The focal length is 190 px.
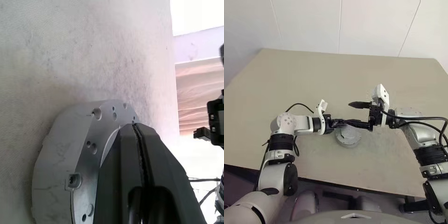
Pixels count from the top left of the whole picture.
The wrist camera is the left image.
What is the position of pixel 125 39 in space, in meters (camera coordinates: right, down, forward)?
(0.016, -0.082, 0.207)

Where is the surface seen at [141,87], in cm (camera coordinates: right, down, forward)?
(4.0, -3.4, 24.8)

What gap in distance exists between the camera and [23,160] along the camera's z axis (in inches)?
3.19

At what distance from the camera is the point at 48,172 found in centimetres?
7.5

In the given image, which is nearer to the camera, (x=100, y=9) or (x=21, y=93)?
(x=21, y=93)

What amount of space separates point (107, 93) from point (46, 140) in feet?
0.278

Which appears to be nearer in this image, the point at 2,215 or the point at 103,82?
the point at 2,215

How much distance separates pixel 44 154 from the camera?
83 mm

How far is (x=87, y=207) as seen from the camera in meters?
0.079

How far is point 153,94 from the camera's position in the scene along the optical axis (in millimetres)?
298

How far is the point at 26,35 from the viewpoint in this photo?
8.7 centimetres

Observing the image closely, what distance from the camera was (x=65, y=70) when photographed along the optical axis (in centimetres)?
11.2

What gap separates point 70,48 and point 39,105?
47 mm

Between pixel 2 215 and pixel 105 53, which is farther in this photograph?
pixel 105 53

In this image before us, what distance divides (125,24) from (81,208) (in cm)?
19.5

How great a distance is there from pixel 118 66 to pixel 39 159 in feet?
0.424

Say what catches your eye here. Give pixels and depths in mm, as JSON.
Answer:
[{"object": "lid", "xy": [85, 153], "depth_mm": 79}]

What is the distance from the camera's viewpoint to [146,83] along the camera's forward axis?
0.269 m
